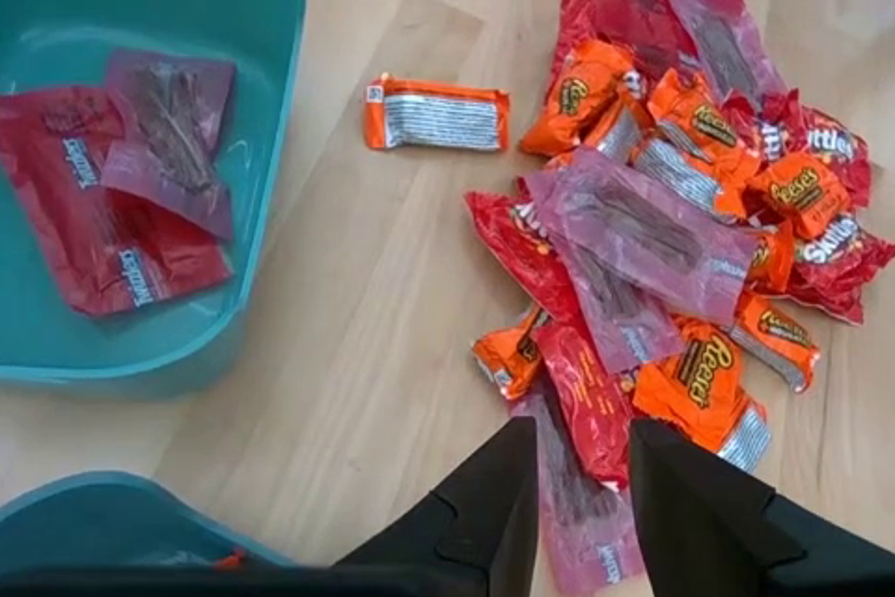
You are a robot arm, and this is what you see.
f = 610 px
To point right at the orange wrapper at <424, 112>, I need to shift 7 centimeters left and 6 centimeters up.
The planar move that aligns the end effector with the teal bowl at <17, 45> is 25 centimeters left and 9 centimeters up.
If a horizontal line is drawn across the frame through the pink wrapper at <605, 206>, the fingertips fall below it.
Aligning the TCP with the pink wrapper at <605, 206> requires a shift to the right.
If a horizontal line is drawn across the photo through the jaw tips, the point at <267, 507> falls below it.
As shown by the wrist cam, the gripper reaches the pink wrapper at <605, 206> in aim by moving up.
